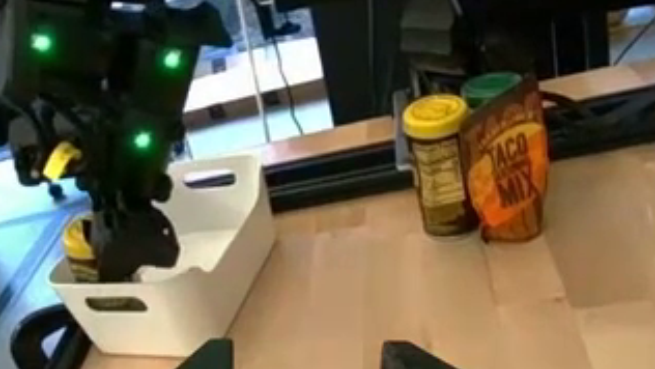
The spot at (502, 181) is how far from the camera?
About 52.8 centimeters.
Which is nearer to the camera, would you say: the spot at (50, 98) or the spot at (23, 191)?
The spot at (50, 98).
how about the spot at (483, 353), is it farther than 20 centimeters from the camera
Yes.
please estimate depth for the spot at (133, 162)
About 44.4 centimeters.
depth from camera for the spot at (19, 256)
About 265.3 centimeters.
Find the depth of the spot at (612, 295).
About 47.4 centimeters.
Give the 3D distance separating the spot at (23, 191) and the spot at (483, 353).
About 323.0 centimeters.
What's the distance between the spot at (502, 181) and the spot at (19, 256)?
About 257.3 centimeters.
